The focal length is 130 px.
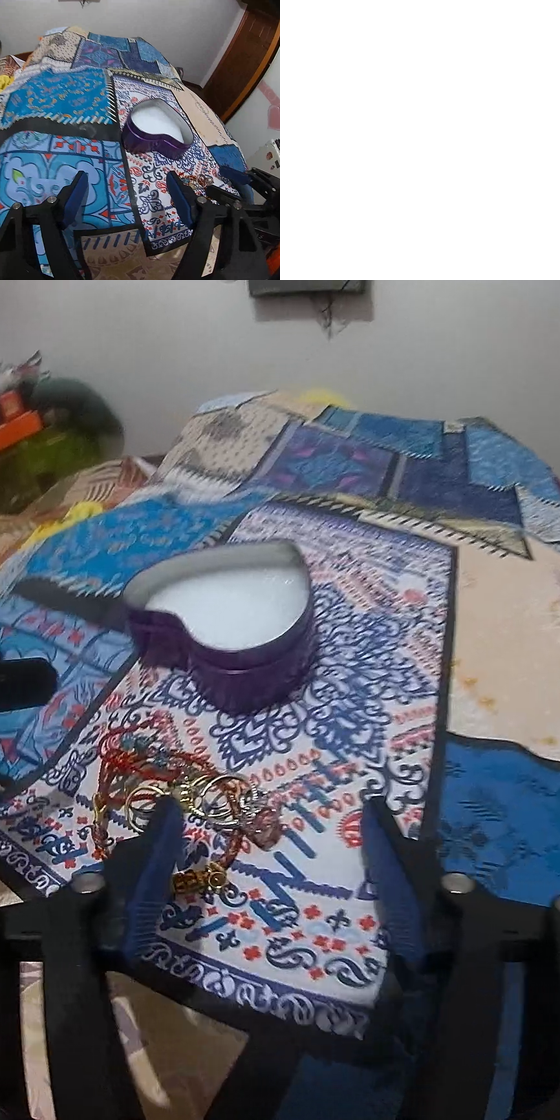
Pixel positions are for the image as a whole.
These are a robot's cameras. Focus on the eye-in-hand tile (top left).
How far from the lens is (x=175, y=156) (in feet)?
0.615

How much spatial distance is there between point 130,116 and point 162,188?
0.327ft

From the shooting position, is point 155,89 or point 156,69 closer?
point 155,89

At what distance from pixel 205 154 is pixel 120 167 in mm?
157

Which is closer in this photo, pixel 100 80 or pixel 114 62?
pixel 100 80

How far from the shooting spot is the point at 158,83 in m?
0.346

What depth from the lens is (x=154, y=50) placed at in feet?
2.265

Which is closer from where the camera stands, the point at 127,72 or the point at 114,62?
the point at 127,72

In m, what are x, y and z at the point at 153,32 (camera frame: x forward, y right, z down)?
(1.162, 0.192, -1.234)

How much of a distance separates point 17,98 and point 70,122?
131 millimetres

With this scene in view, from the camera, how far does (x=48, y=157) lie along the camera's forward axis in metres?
0.120

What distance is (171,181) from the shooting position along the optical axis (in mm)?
105

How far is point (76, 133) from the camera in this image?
0.163 metres

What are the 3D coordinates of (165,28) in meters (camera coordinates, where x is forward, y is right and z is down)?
(1.135, 0.340, -1.302)

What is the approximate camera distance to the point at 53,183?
111mm

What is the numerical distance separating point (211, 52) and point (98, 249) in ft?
7.737

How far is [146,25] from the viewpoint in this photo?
3.510ft
